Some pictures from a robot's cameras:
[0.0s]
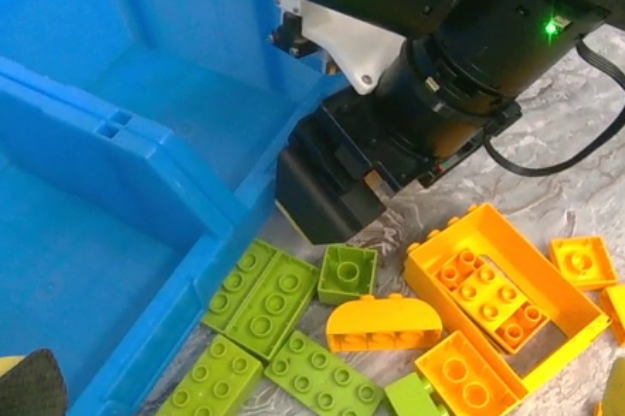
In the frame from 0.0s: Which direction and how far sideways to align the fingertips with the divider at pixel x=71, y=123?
left 5.5 inches
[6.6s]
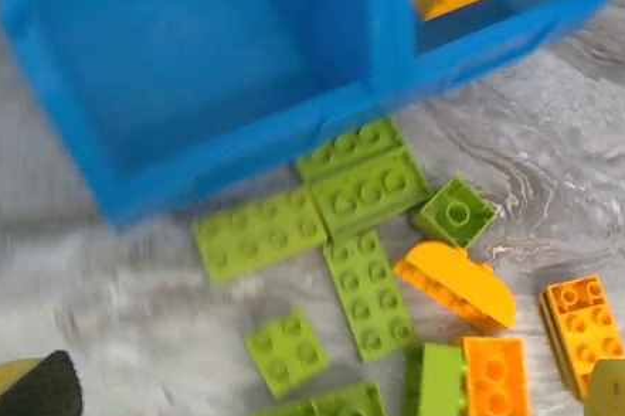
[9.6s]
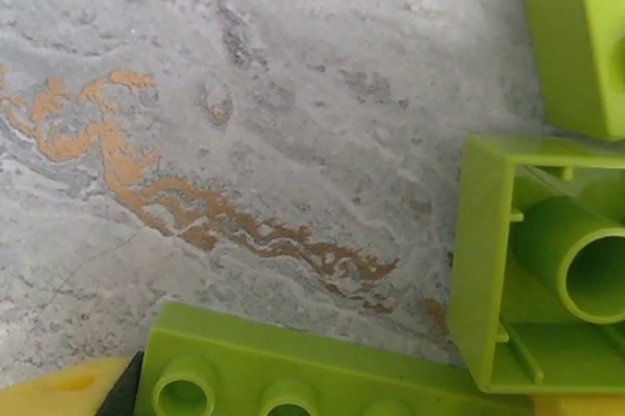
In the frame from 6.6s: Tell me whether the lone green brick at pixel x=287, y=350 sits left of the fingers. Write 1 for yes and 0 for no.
1
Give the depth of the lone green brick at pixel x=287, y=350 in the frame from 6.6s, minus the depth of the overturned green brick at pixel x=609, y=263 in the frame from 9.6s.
7.6 inches
